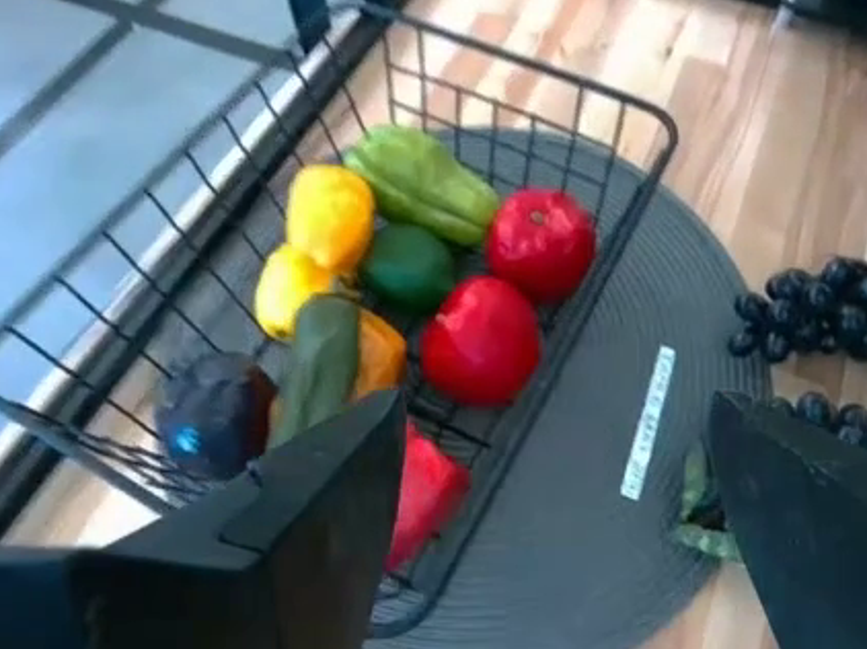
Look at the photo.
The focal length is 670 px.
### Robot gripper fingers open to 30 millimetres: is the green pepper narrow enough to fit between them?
No

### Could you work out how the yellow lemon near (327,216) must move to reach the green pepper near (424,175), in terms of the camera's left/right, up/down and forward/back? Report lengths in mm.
Right by 48 millimetres; up by 30 millimetres; forward by 40 millimetres

